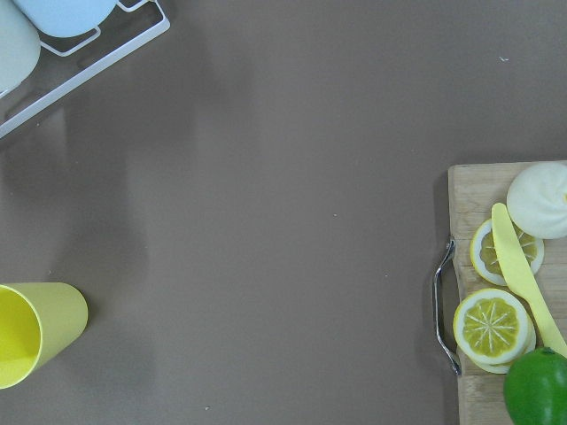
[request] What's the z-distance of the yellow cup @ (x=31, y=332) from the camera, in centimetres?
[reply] That's 36.5 centimetres.
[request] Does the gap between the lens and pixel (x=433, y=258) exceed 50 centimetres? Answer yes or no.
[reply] no
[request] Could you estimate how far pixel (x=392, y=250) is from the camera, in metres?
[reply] I'd estimate 0.360 metres.
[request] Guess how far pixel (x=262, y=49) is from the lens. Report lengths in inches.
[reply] It's 14.7 inches away.
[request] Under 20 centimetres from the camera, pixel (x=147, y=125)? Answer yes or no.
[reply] no
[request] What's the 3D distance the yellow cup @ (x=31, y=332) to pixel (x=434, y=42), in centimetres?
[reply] Best guess: 44.1 centimetres.
